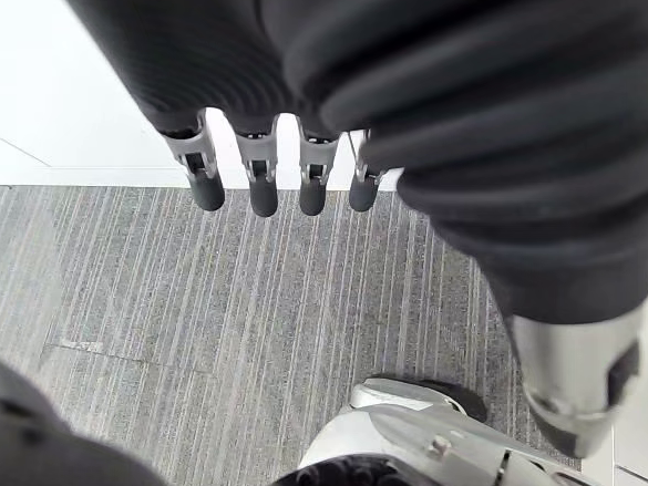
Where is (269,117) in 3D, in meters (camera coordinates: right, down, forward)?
(-0.016, -0.037, 0.100)

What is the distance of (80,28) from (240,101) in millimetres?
510

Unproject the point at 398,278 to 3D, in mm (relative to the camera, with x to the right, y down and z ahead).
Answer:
(141, 66, 620)

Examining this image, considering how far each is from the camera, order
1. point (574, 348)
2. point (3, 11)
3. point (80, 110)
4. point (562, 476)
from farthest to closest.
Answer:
1. point (80, 110)
2. point (3, 11)
3. point (562, 476)
4. point (574, 348)

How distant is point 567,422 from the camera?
0.12 meters

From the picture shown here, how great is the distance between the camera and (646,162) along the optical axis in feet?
0.20

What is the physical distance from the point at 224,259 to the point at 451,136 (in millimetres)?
716

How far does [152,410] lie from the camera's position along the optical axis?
2.224 feet

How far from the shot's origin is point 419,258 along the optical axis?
2.044 feet

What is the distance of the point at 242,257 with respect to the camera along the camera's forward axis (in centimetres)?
72.4

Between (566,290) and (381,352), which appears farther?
(381,352)

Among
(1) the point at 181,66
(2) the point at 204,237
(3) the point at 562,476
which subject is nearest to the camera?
(1) the point at 181,66

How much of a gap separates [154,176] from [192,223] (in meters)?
0.14

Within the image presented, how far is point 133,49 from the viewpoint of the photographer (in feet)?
0.24

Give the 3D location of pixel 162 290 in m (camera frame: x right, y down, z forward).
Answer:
(-0.349, 0.104, 0.754)

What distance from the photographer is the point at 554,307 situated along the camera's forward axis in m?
0.09

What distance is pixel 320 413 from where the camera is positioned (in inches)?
23.11

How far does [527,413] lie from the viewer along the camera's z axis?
0.50m

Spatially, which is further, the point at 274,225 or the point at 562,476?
the point at 274,225

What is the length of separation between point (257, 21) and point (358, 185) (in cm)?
10.2

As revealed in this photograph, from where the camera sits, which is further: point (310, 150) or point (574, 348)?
point (310, 150)

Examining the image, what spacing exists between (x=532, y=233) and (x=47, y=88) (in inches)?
29.75

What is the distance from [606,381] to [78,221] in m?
1.06
